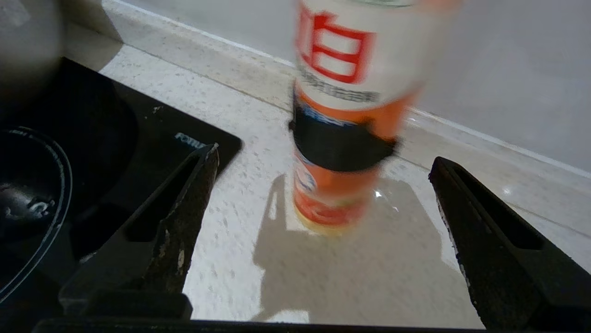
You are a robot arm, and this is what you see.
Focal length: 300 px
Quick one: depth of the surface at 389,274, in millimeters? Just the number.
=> 196
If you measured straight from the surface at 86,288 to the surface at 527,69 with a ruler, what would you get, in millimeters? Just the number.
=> 252
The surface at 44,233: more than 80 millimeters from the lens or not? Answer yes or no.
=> Yes
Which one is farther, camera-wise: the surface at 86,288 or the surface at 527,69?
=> surface at 527,69
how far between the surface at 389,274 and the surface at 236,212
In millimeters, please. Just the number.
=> 113
